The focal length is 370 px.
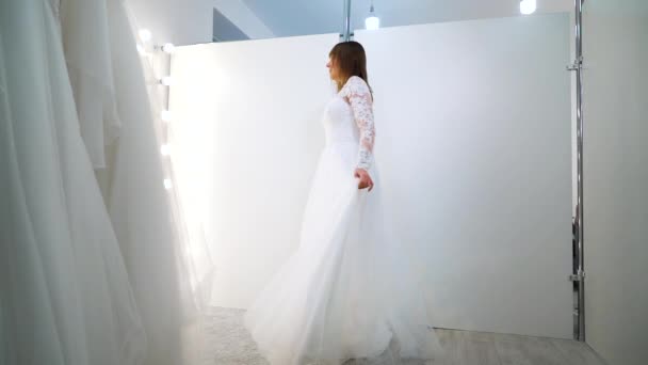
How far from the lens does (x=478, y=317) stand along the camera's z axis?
2.06 meters

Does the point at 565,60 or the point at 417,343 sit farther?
the point at 565,60

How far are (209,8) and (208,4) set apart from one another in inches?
1.0

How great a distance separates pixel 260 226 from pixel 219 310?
0.58m

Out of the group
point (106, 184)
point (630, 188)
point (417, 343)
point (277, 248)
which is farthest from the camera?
point (277, 248)

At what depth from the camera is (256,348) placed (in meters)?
1.70

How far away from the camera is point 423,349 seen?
1.65 m

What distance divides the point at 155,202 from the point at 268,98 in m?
1.68

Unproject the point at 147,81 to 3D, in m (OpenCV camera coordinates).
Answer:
(-0.47, -0.27, 0.98)

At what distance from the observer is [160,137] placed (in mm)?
958

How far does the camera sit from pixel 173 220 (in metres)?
0.92

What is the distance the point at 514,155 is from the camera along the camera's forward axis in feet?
6.75

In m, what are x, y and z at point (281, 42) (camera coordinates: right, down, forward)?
(-0.28, -0.92, 2.42)

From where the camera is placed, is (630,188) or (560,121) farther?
(560,121)

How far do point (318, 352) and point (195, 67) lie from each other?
6.71 feet

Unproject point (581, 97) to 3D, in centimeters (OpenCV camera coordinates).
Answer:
(136, -45, 196)

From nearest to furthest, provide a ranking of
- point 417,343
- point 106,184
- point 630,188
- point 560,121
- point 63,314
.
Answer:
point 63,314 < point 106,184 < point 630,188 < point 417,343 < point 560,121

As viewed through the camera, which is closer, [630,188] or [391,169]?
[630,188]

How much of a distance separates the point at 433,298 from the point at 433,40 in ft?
4.93

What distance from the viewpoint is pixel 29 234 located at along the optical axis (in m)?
0.56

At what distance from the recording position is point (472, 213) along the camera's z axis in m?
2.10

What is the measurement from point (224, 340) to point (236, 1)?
310 cm

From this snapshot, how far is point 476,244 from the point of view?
6.85 ft
